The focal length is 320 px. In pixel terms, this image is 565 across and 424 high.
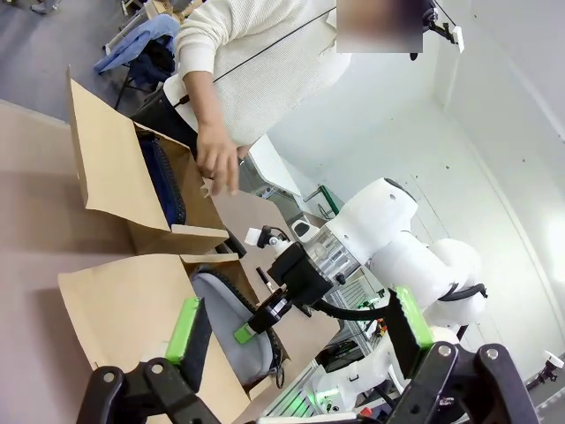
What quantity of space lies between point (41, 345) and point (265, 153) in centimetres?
162.1

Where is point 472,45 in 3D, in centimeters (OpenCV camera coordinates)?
(177.8, -159.8, 231.1)

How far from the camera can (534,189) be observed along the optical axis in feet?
8.123

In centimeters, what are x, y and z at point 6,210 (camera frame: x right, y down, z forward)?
(-35.8, -0.8, 30.5)

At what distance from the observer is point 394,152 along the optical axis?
11.045ft

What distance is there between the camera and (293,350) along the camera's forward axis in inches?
31.19

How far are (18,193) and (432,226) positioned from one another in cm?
336.4

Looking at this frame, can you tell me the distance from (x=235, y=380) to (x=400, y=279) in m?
0.286

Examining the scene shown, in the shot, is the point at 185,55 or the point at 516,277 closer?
the point at 185,55

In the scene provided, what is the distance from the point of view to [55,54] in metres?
1.652

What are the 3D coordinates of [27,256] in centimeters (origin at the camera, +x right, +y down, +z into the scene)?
(-32.1, 5.0, 31.1)

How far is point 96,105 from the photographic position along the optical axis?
0.395 meters

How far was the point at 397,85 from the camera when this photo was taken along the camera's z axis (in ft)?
9.486

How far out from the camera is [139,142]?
56.7 cm

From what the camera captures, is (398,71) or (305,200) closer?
(305,200)

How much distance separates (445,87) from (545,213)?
5.730 feet

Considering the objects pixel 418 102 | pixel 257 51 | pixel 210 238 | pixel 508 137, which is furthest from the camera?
pixel 418 102

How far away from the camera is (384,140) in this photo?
3423 millimetres

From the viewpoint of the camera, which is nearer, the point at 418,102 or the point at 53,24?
the point at 53,24

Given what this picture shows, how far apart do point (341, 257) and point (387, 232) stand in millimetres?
79

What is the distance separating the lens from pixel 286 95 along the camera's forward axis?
2.873 ft

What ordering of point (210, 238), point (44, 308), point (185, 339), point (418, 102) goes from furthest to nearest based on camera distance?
point (418, 102), point (210, 238), point (44, 308), point (185, 339)

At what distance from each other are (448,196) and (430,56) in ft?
4.812
